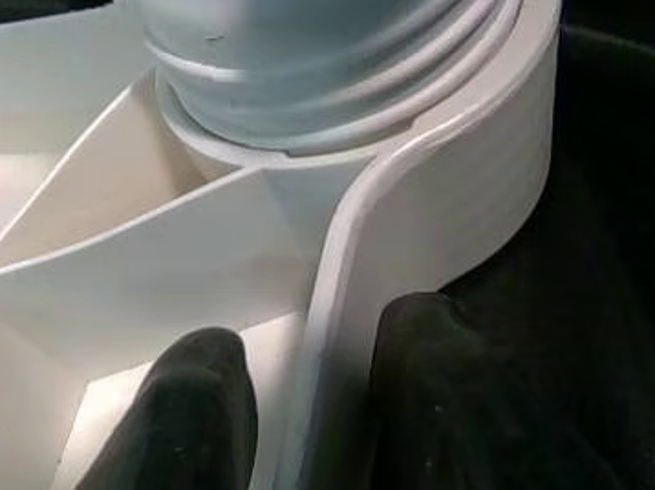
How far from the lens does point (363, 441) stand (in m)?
0.094

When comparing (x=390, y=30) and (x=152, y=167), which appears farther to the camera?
(x=152, y=167)

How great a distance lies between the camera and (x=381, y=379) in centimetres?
8.8

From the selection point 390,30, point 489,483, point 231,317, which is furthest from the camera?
point 231,317

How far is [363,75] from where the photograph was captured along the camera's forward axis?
9.3cm

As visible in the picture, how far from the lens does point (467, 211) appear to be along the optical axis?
0.353 ft

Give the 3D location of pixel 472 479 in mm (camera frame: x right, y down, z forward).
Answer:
(12, 20, 66)

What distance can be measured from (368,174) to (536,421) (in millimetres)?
36

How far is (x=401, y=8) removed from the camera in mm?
88

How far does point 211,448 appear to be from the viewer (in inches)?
2.74

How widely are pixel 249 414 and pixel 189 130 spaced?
4.9 cm

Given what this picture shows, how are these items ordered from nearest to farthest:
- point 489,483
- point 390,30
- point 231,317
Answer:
point 489,483
point 390,30
point 231,317

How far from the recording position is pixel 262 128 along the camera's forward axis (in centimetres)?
10.1

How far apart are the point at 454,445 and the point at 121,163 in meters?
0.092

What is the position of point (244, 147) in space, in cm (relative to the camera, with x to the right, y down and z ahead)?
(-1.2, -1.4, 10.6)

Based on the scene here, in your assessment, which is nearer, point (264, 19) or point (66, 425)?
point (264, 19)

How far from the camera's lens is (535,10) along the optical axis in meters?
0.100

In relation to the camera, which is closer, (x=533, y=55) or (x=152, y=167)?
(x=533, y=55)

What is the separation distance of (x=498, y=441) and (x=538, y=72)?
52mm

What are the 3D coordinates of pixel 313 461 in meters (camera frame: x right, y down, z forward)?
(-0.002, 0.023, 0.079)

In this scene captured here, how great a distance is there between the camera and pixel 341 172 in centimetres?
9.9

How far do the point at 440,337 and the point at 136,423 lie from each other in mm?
34

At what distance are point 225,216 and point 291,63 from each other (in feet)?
0.090
